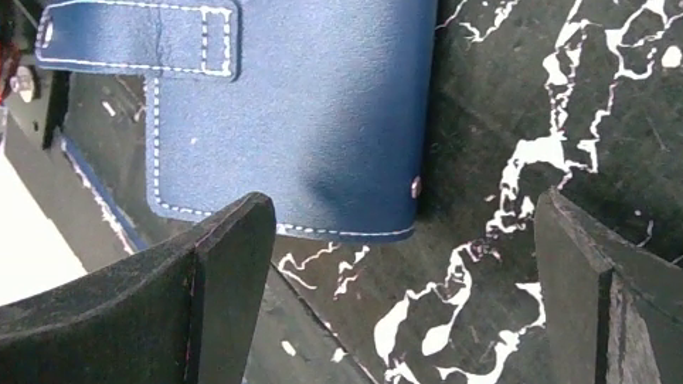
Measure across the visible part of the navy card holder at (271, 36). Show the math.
Real span ≈ 10.3 cm
Edges: (48, 8), (431, 48)
Span in pixels = √((431 − 48)² + (48 − 8)²) = 385 px
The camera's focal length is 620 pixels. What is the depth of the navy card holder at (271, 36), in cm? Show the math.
Distance = focal length × real span / span in pixels = 620 × 10.3 / 385 = 16.6 cm
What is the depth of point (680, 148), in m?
0.138
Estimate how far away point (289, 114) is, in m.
0.164
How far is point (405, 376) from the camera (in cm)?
20.1
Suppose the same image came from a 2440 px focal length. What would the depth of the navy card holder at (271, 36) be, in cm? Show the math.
Distance = focal length × real span / span in pixels = 2440 × 10.3 / 385 = 65.3 cm
